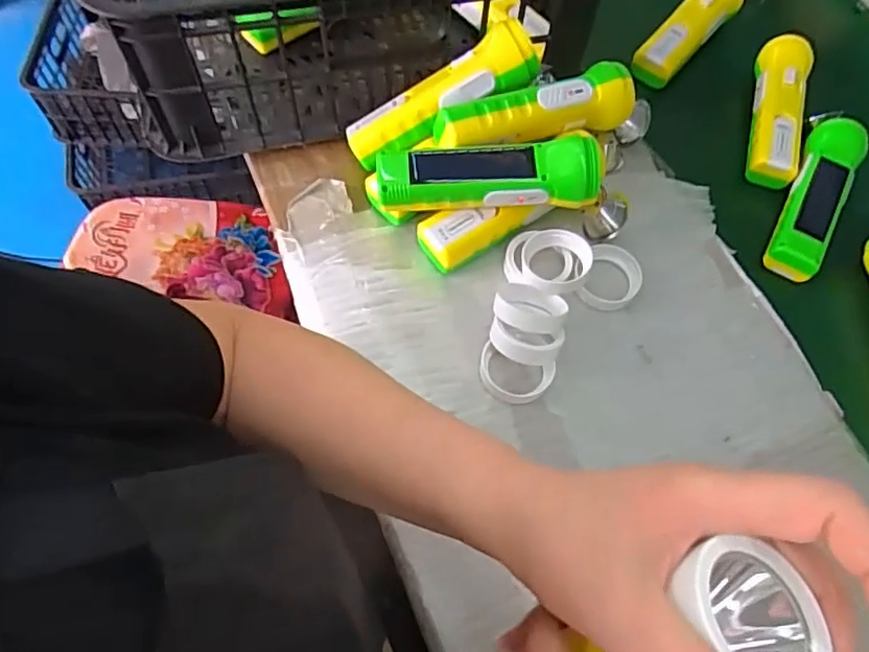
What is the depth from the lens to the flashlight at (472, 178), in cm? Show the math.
Edges: (376, 192), (604, 168)
Actual size parallel to the image plane: about 17.0 cm
Size in pixels = sqrt((604 - 376)^2 + (192 - 168)^2) = 229 px
Focal length: about 610 px
Distance from the camera = focal length * actual size / size in pixels = 610 * 17.0 / 229 = 45.3 cm
